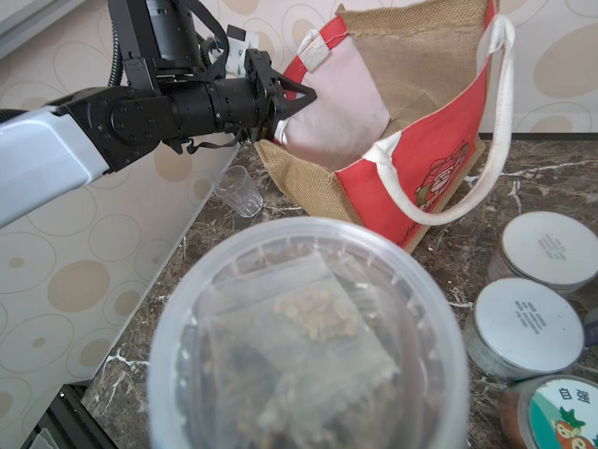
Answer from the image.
[request] Could you figure out which of pixel 577,315 and pixel 45,228 is farther away?
[A] pixel 45,228
[B] pixel 577,315
[reply] A
[request] Report the depth value at pixel 375,153.
[A] 44.3 centimeters
[B] 30.2 centimeters
[C] 14.1 centimeters
[D] 20.7 centimeters
[reply] D
[request] Is pixel 387,155 set back farther from the camera than pixel 218,159?
[A] No
[B] Yes
[reply] A
[request] What's the range from the camera to pixel 117,34?
[A] 16.6 centimeters
[B] 24.1 centimeters
[reply] B
[request] Is pixel 123,355 more distant from the camera than 40 centimeters?
[A] No
[B] Yes
[reply] B
